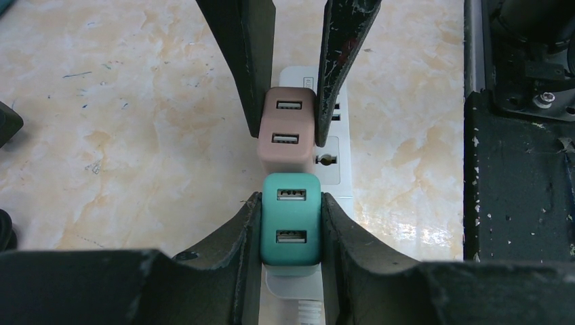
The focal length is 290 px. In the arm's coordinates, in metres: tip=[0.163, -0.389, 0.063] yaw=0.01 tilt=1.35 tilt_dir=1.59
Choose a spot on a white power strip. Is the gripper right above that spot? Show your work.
White power strip: at (302, 288)
Going straight down, the gripper lands at: (292, 200)
Error right in the picture ≈ 0.005 m
Error up in the picture ≈ -0.038 m
Picture right, in the arm's axes = (cos(yaw), sin(yaw)) = (cos(0.01), sin(0.01)) = (1.000, 0.010)
Picture up, in the arm's axes = (-sin(yaw), cos(yaw)) = (-0.010, 1.000)
Move = error right × picture right + error up × picture up = 0.005 × (1.000, 0.010) + (-0.038) × (-0.010, 1.000) = (0.005, -0.038) m
New position = tip + move = (0.163, -0.389) + (0.005, -0.038) = (0.168, -0.427) m
Distance to move = √(0.005² + (-0.038)²) = 0.038 m
Lined up (within 0.02 m)? 0.038 ≥ 0.02, so no
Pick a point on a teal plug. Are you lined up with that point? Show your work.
Teal plug: at (290, 246)
Going straight down, the gripper lands at: (292, 200)
Error right in the picture ≈ 0.001 m
Error up in the picture ≈ -0.028 m
Picture right, in the arm's axes = (cos(yaw), sin(yaw)) = (cos(0.01), sin(0.01)) = (1.000, 0.010)
Picture up, in the arm's axes = (-sin(yaw), cos(yaw)) = (-0.010, 1.000)
Move = error right × picture right + error up × picture up = 0.001 × (1.000, 0.010) + (-0.028) × (-0.010, 1.000) = (0.001, -0.028) m
New position = tip + move = (0.163, -0.389) + (0.001, -0.028) = (0.164, -0.417) m
Distance to move = √(0.001² + (-0.028)²) = 0.028 m
Lined up (within 0.02 m)? 0.028 ≥ 0.02, so no
